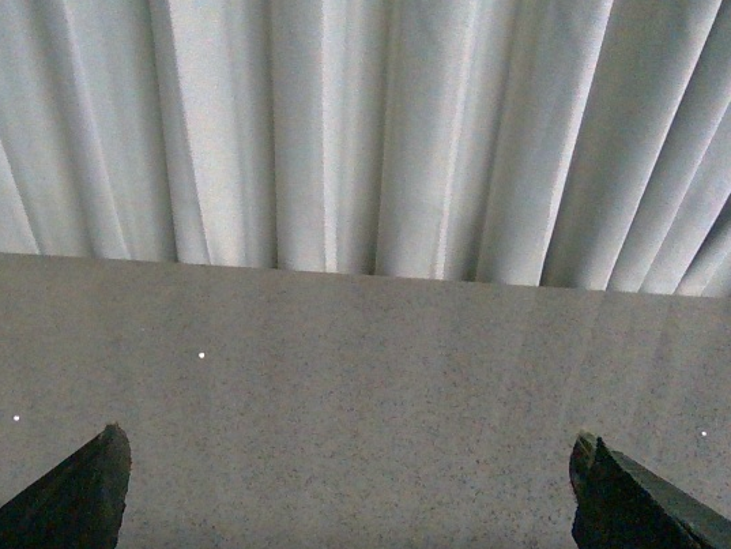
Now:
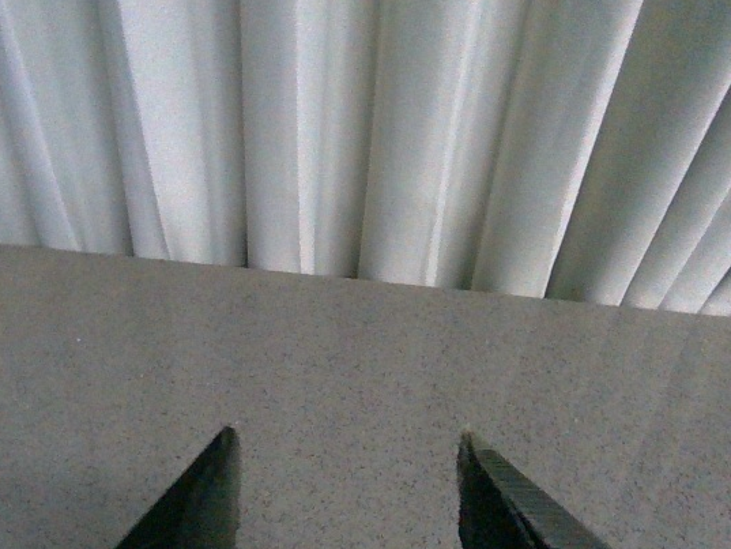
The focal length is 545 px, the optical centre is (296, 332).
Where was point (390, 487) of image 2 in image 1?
[417, 431]
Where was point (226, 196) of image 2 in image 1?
[259, 206]
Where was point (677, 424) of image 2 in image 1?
[655, 380]
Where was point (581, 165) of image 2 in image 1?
[565, 168]
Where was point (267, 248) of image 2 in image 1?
[296, 251]
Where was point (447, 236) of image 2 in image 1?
[452, 234]
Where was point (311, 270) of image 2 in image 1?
[334, 269]
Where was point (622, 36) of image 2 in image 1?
[591, 61]
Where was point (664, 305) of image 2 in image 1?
[644, 288]
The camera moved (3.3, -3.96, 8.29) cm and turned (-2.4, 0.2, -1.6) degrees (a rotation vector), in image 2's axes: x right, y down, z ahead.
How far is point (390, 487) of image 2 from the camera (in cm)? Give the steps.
In image 1: (417, 431)
Lens distortion: small
Corrected for the turn = (417, 431) rotated by (2.4, -0.2, 1.6) degrees = (412, 411)
Shift in y = 411 - 487 = -76 px
Pixels from centre = 411 - 332 = 79 px
Depth = (focal length × move down - pixels from centre × move ahead) / shift = (545 × (-3.96) - 79 × 8.29) / (-76) = (-2158.2 - 654.91) / (-76) = -2813.11 / (-76) = 37.0 cm
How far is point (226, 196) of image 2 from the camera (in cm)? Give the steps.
In image 1: (259, 206)
Lens distortion: small
Corrected for the turn = (259, 206) rotated by (2.4, -0.2, 1.6) degrees = (261, 181)
Shift in x = 261 - 226 = 35 px
Pixels from centre = 261 - 296 = -35 px
Depth = (focal length × move right - pixels from centre × move ahead) / shift = (545 × 3.3 - (-35) × 8.29) / 35 = (1798.5 - (-290.15)) / 35 = 2088.65 / 35 = 59.7 cm
